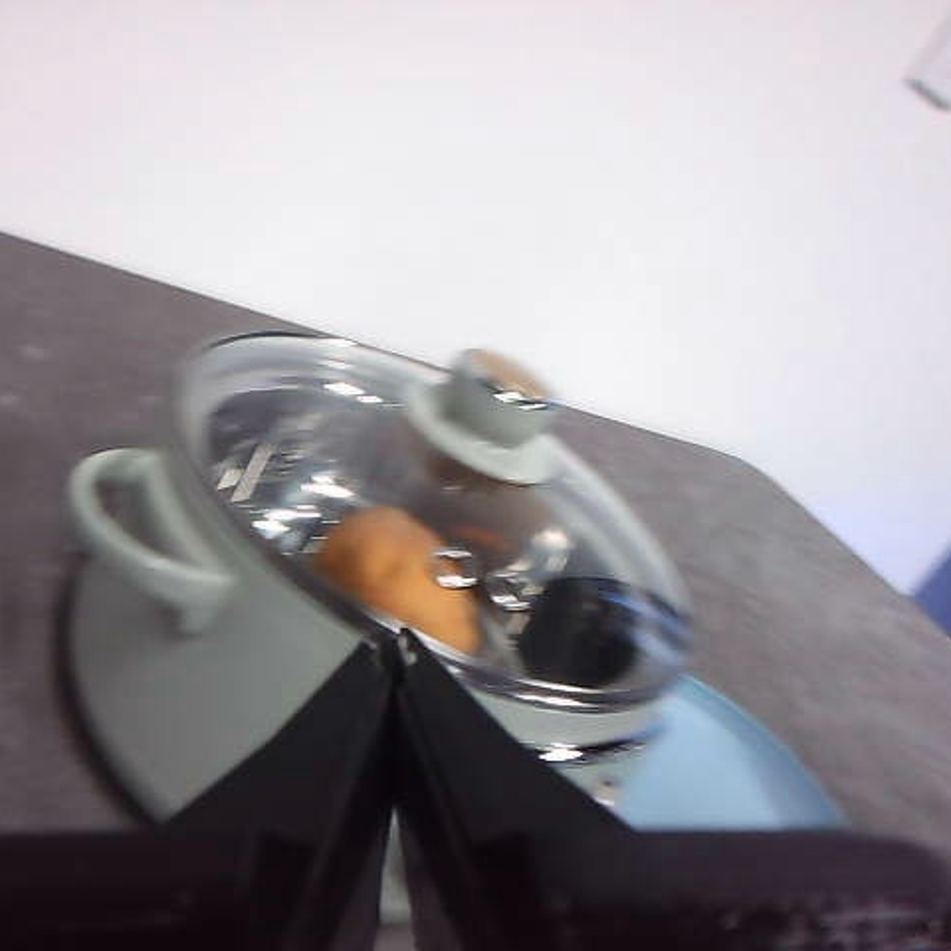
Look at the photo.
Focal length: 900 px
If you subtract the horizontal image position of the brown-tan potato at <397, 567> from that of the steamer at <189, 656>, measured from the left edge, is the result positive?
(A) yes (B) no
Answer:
(B)
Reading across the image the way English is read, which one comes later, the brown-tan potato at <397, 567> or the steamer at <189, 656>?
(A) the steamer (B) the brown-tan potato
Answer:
(B)
